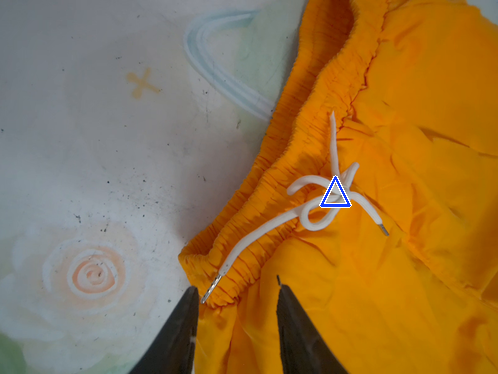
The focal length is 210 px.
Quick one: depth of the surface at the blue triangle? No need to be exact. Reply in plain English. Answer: I'd say 147 millimeters.
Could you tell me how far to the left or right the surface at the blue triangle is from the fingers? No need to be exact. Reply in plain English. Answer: It's 69 millimeters to the right.
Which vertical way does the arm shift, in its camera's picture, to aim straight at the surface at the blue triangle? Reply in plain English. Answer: The answer is up.
